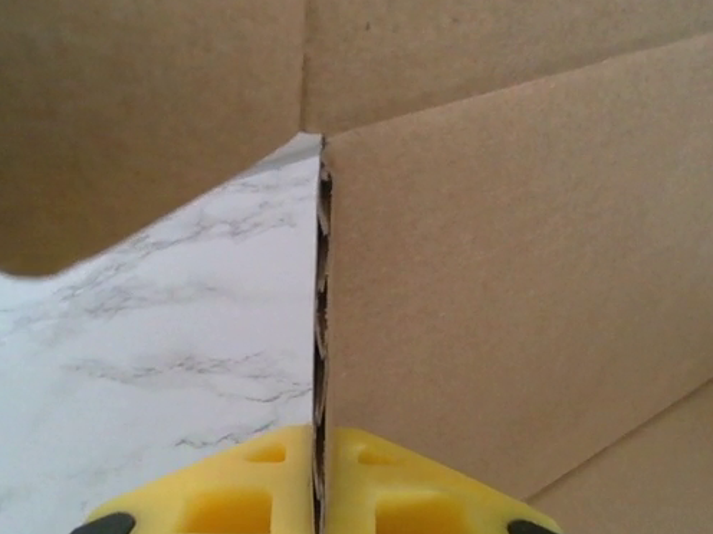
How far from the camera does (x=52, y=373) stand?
292 mm

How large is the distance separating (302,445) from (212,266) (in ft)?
0.96

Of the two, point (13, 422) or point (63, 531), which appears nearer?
point (63, 531)

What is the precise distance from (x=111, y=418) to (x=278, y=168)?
0.764 ft

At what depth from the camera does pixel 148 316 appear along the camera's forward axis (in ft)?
1.07

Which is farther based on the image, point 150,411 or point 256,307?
point 256,307

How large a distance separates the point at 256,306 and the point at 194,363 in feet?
0.17

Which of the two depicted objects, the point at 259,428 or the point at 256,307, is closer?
the point at 259,428

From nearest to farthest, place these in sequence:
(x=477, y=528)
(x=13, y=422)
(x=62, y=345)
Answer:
(x=477, y=528)
(x=13, y=422)
(x=62, y=345)

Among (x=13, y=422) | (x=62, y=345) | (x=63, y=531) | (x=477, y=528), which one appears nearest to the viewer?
(x=477, y=528)

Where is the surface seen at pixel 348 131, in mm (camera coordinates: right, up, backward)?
(-1, 16, -69)

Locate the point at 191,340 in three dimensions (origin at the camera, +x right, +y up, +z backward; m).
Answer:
(-0.094, -0.042, -0.316)

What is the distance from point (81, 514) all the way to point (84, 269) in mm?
162

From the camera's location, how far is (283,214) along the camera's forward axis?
0.40m

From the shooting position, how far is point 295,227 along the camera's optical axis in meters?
0.39

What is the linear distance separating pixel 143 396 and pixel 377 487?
0.25 m

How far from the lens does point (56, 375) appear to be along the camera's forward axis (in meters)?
0.29

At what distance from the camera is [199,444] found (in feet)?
0.89

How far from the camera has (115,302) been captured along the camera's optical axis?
331 millimetres

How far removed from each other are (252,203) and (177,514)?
35.8cm

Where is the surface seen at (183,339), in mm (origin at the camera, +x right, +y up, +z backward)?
(-99, -42, -316)

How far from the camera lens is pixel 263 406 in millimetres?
289

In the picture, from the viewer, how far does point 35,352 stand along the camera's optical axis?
30.1cm
